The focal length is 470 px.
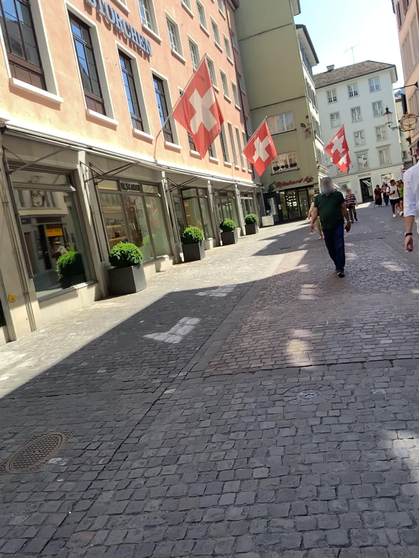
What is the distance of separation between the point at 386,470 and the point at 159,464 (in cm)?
124

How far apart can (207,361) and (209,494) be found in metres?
2.16

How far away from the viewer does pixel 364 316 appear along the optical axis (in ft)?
16.0

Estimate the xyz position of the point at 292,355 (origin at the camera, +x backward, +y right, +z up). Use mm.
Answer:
(-4160, 732, -695)

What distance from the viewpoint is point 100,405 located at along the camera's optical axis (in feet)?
12.4

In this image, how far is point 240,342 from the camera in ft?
16.0

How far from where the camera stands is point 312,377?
11.7ft

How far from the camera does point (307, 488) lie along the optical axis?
7.18 ft

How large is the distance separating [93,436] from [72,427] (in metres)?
0.30

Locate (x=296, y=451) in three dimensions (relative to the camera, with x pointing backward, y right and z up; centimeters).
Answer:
(-253, 47, -94)

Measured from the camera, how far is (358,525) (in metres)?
1.89

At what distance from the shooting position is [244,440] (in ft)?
9.12

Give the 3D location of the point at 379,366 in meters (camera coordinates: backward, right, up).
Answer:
(-3.52, 1.28, -0.67)

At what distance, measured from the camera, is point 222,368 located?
417 centimetres

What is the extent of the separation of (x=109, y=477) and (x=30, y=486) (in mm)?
491

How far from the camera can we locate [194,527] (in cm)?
208
